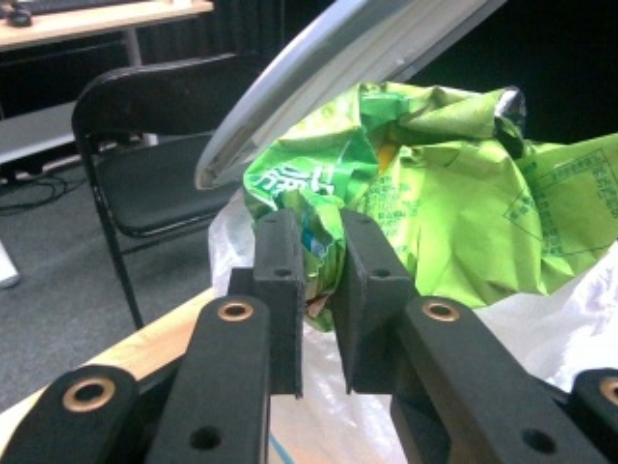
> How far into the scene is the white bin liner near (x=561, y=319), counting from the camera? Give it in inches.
I'd estimate 8.7 inches.
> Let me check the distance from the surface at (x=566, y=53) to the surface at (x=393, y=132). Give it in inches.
Best guess: 49.6 inches.
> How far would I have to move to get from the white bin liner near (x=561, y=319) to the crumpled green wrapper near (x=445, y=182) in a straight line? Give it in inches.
The distance is about 5.4 inches.
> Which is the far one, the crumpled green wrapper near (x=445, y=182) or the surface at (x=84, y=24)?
I'd go with the surface at (x=84, y=24).
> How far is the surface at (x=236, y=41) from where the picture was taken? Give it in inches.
The camera is 80.3 inches from the surface at (x=236, y=41).
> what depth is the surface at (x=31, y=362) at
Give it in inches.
Its depth is about 43.3 inches.
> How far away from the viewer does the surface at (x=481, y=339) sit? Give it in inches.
2.7 inches from the camera.
